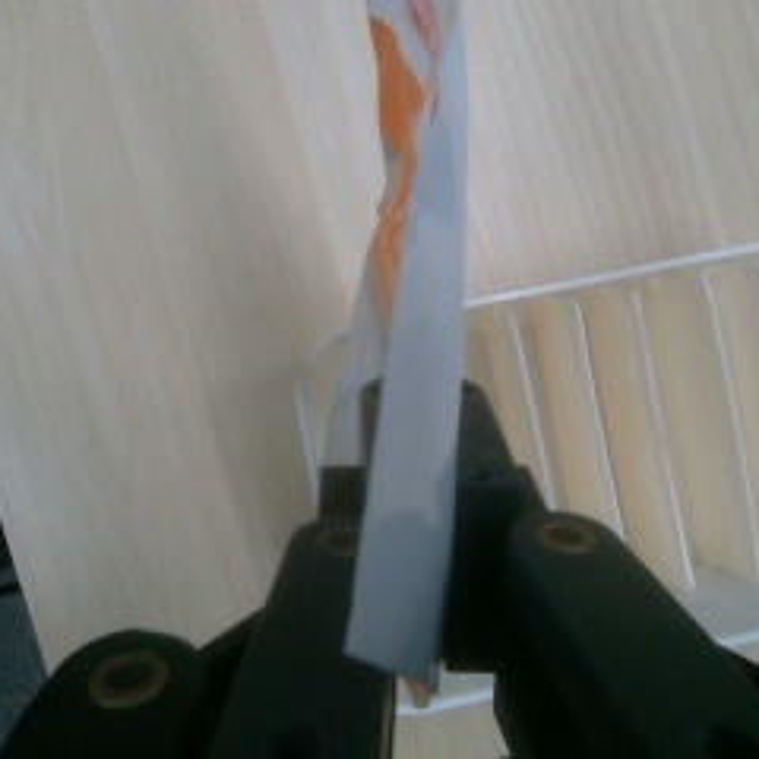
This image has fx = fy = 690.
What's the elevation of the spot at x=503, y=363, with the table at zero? 1.8 cm
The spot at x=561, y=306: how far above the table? 4.9 cm
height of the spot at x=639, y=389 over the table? 5.0 cm
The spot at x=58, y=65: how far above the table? 0.0 cm
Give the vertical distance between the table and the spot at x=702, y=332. 5.5 cm
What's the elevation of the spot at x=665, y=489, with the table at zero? 5.2 cm
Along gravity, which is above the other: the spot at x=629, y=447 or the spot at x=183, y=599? the spot at x=629, y=447
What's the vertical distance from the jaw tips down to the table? 22.1 cm
